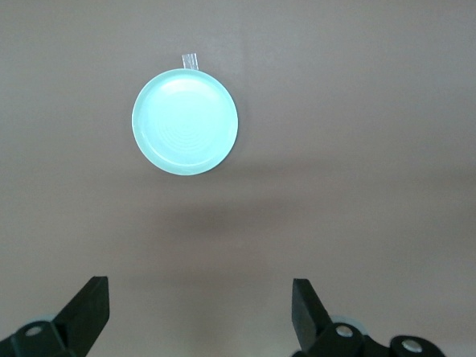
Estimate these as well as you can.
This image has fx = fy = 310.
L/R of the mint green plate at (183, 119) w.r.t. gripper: Left.
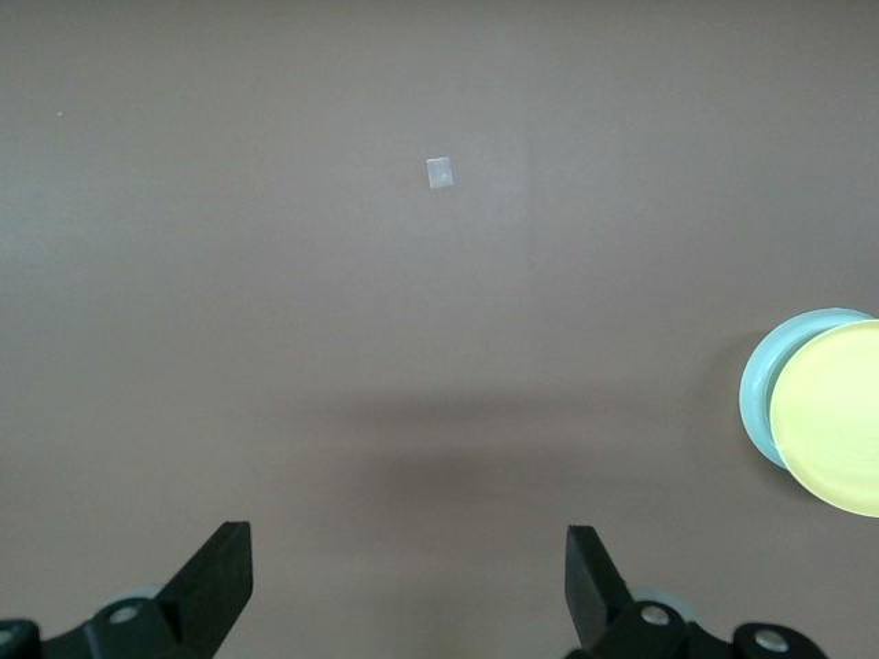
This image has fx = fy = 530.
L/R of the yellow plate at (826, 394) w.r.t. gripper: Right.
